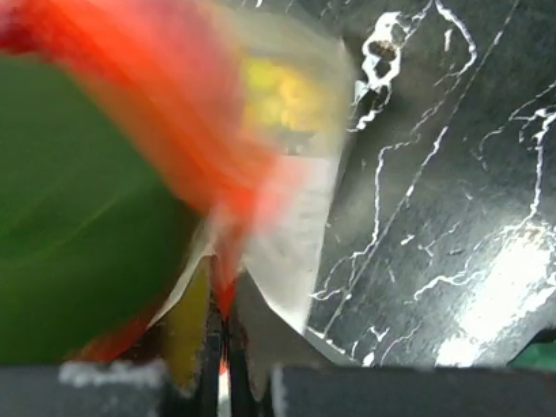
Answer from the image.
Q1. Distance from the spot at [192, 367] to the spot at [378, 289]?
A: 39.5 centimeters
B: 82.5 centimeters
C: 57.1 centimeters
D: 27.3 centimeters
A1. D: 27.3 centimeters

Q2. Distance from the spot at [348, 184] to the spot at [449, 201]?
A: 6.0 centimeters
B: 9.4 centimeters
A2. A: 6.0 centimeters

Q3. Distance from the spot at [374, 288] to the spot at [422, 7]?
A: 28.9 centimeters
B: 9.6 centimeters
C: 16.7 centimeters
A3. C: 16.7 centimeters

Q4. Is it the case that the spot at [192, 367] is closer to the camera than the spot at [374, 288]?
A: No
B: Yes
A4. B: Yes

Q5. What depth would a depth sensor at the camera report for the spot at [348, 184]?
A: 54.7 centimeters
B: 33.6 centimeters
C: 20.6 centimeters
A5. B: 33.6 centimeters

